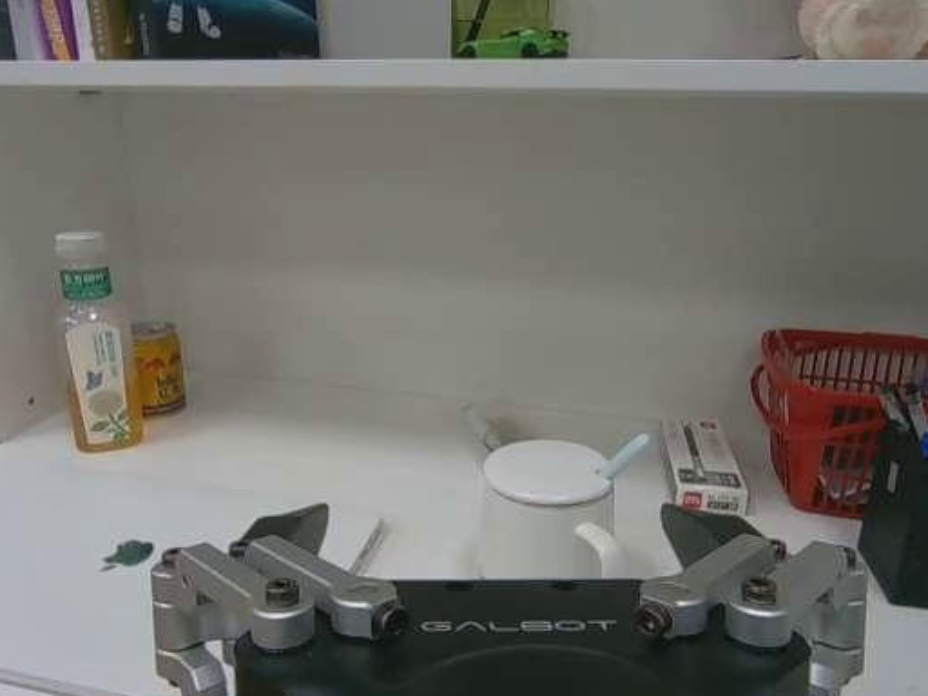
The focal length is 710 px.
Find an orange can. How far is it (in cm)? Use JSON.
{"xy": [158, 368], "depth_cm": 72.7}
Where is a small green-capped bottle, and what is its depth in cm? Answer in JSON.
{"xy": [504, 4], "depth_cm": 63.5}
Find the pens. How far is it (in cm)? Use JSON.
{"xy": [919, 417], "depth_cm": 49.8}
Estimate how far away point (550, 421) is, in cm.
75.0
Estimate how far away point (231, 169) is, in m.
0.789
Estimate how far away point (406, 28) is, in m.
0.698
